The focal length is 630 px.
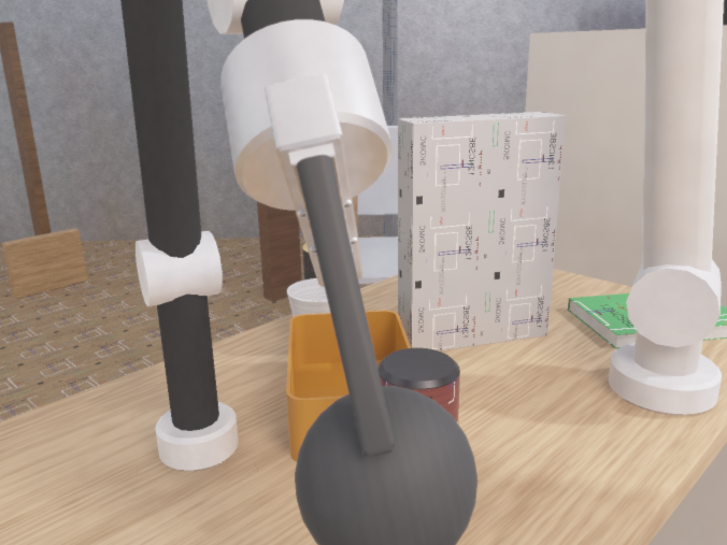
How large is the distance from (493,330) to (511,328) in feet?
0.085

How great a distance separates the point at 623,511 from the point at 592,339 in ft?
1.107

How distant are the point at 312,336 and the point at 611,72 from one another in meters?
0.770

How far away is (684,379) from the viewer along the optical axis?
65.6cm

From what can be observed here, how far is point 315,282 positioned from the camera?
0.847 metres

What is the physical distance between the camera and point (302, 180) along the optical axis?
22.1 cm

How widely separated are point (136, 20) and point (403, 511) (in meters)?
0.400

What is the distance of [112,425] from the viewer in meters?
0.657

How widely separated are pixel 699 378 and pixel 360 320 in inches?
22.49

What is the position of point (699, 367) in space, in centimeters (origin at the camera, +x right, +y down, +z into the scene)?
(35.8, 10.1, 68.2)

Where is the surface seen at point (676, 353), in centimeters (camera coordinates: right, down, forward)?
(32.2, 8.3, 65.6)

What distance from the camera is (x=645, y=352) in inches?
26.55

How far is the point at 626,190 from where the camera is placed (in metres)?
1.175

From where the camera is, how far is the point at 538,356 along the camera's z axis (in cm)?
78.8

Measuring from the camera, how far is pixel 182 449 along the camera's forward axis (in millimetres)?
570

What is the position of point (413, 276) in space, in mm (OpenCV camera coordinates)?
(60, 5, 762)

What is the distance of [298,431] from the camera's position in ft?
1.902

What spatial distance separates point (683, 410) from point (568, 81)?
74.8 centimetres
